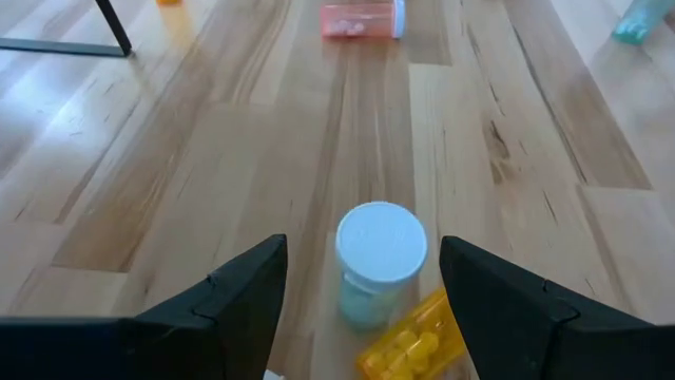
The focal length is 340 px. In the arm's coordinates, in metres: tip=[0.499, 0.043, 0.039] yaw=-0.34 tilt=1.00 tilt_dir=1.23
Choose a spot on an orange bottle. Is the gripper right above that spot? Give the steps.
Orange bottle: pixel (413, 340)
Where the gripper would land: (371, 252)
Error right in the picture ≈ 0.018 m
Error up in the picture ≈ -0.016 m
Picture right, in the arm's axes = (cos(yaw), sin(yaw)) = (cos(-0.34), sin(-0.34)) = (0.943, -0.333)
Picture up, in the arm's axes = (-sin(yaw), cos(yaw)) = (0.333, 0.943)
Move = error right · picture right + error up · picture up = 0.018 · (0.943, -0.333) + (-0.016) · (0.333, 0.943) = (0.012, -0.021) m
Goal = tip + move = (0.499, 0.043) + (0.012, -0.021) = (0.511, 0.022) m
Length of the move = √(0.012² + (-0.021)²) = 0.024 m
Lined up (within 0.02 m)? 0.024 ≥ 0.02, so no
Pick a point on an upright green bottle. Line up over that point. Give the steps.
Upright green bottle: pixel (379, 265)
Where the gripper would land: (371, 252)
Error right in the picture ≈ 0.001 m
Error up in the picture ≈ -0.009 m
Picture right, in the arm's axes = (cos(yaw), sin(yaw)) = (cos(-0.34), sin(-0.34)) = (0.943, -0.333)
Picture up, in the arm's axes = (-sin(yaw), cos(yaw)) = (0.333, 0.943)
Move = error right · picture right + error up · picture up = 0.001 · (0.943, -0.333) + (-0.009) · (0.333, 0.943) = (-0.002, -0.009) m
Goal = tip + move = (0.499, 0.043) + (-0.002, -0.009) = (0.497, 0.034) m
Length of the move = √((-0.002)² + (-0.009)²) = 0.009 m
Lined up before moving (within 0.02 m)? 0.009 < 0.02, so yes
